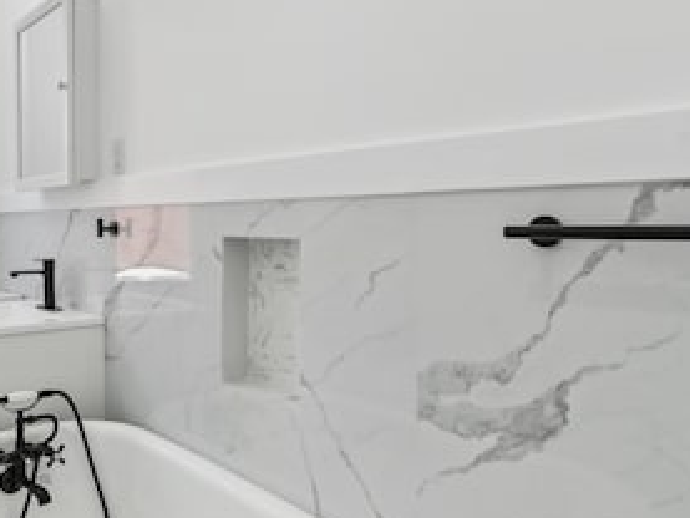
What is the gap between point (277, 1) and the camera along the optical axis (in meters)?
1.53

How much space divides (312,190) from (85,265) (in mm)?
1131

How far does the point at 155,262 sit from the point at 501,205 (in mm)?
1081

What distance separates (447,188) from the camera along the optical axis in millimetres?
1261

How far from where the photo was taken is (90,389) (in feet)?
6.68

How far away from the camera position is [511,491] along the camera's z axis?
121 centimetres

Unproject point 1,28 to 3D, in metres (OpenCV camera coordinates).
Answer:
(-1.66, -1.13, 2.73)

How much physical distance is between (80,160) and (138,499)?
114 cm

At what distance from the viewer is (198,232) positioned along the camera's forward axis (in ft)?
5.80

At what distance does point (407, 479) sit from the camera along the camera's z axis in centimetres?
134

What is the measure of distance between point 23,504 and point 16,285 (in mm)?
1307

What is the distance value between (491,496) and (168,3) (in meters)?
1.52

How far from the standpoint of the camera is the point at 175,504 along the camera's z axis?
5.40ft

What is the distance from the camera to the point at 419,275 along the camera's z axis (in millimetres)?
1307

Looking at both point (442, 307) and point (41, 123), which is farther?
point (41, 123)

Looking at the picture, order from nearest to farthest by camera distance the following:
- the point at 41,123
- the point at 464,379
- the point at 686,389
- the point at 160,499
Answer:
the point at 686,389 < the point at 464,379 < the point at 160,499 < the point at 41,123

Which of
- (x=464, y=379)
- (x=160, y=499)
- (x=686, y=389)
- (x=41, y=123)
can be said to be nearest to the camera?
(x=686, y=389)

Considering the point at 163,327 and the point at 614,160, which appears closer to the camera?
the point at 614,160

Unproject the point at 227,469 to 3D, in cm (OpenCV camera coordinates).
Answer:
(-32, 55, 170)

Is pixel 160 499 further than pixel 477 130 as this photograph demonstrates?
Yes

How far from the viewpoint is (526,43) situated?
1177 millimetres

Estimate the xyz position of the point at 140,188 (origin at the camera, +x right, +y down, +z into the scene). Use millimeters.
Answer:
(-655, -228, 1937)

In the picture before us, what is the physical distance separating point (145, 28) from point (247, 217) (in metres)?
0.78
